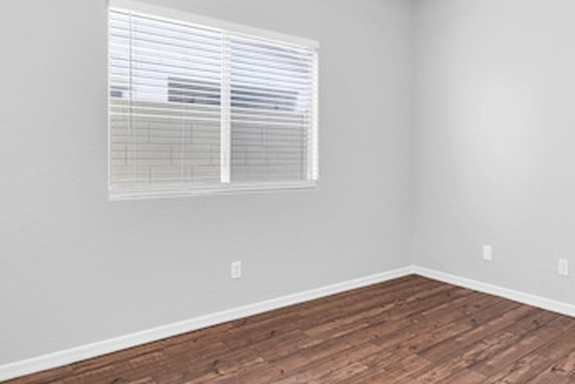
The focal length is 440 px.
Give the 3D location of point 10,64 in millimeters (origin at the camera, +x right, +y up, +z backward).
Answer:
(-1499, 736, -2781)

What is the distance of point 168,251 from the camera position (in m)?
3.30

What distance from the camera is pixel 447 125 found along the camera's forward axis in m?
4.11

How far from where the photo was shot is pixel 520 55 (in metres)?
3.38

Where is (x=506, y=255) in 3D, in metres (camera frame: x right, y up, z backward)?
(1.97, -0.57, -3.63)

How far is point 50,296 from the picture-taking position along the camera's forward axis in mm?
2953

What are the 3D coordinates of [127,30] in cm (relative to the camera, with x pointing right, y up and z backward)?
(-101, 107, -308)

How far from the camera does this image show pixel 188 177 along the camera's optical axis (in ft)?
11.0

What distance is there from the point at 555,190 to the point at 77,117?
11.3 feet

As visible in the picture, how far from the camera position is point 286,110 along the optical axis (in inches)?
148

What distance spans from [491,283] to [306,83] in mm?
2479

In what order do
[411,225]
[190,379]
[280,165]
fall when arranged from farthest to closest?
[411,225]
[280,165]
[190,379]

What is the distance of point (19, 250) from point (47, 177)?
431 millimetres

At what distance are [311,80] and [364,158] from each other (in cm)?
92

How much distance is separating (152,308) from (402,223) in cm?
250

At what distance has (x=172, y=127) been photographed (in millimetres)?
3273

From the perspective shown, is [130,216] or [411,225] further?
[411,225]

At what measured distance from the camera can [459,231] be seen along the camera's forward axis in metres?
4.07

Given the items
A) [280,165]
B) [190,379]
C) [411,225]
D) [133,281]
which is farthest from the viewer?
[411,225]

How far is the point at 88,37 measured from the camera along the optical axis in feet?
9.68

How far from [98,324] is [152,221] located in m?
0.69

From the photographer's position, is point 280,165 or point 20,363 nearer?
point 20,363

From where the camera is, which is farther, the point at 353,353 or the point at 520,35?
the point at 520,35
